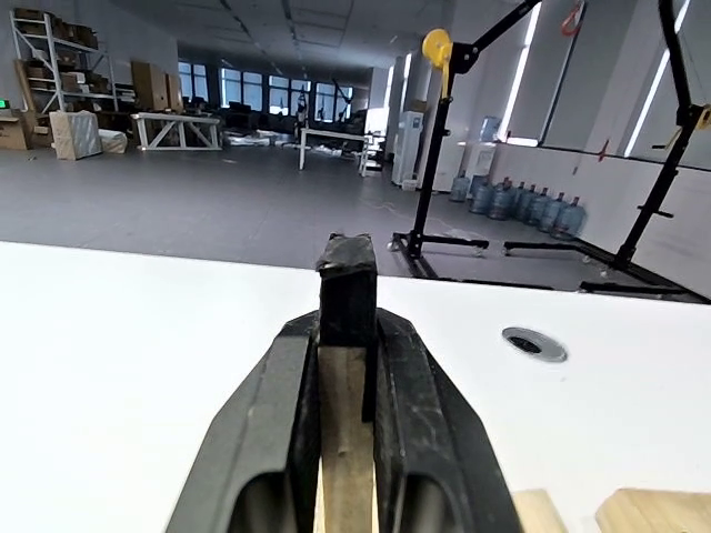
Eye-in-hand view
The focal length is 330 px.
Measured from the camera, the spot at (570,480) is twenty centimetres away.
Of the spot at (251,390) and the spot at (254,268), nearest the camera position is the spot at (251,390).
The spot at (313,385) and the spot at (627,401) are thirty-one centimetres apart.
Along the optical axis, the spot at (627,401) lies beyond the spot at (349,385) by nineteen centimetres.
By my estimate, the spot at (133,444) is nineteen centimetres from the camera.
The image puts the spot at (313,385) at a depth of seven centimetres.
A straight line from the spot at (570,480) to the spot at (251,390) would be twenty-two centimetres long.
